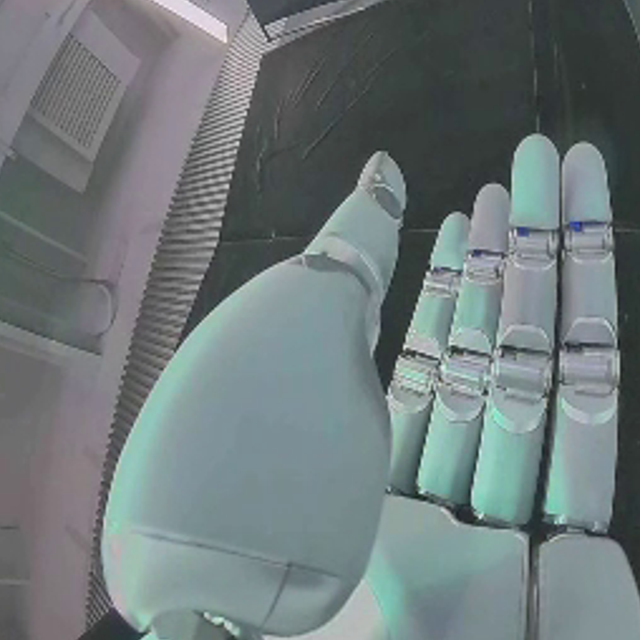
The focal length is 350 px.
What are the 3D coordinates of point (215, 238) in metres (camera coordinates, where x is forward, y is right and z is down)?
(1.260, -0.399, -0.246)

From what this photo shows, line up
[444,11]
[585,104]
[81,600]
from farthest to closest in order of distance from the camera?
1. [81,600]
2. [444,11]
3. [585,104]

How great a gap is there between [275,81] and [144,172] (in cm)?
99.4

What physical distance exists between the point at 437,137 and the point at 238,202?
2.392ft

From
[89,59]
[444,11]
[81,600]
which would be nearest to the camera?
[444,11]

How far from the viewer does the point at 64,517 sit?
141.6 centimetres

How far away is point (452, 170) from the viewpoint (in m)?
0.76

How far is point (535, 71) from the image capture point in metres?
0.67

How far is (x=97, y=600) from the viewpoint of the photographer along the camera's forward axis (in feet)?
3.94

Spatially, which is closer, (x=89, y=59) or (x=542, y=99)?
(x=542, y=99)

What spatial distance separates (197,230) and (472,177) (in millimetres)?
1066

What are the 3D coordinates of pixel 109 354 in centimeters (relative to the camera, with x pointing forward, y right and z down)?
(158.3, -107.7, 14.8)

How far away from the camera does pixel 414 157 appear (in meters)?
0.83

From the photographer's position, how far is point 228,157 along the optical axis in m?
1.35

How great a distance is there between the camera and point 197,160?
151.5 centimetres

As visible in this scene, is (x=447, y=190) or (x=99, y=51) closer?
(x=447, y=190)

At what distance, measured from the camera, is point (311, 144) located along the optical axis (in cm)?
105.7

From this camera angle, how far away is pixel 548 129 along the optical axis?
2.061 ft

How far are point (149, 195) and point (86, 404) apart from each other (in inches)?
37.52

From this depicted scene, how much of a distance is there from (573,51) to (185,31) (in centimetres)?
242.3

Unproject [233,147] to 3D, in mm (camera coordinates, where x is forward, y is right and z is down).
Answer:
(1346, -372, -574)

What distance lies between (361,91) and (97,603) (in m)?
2.00
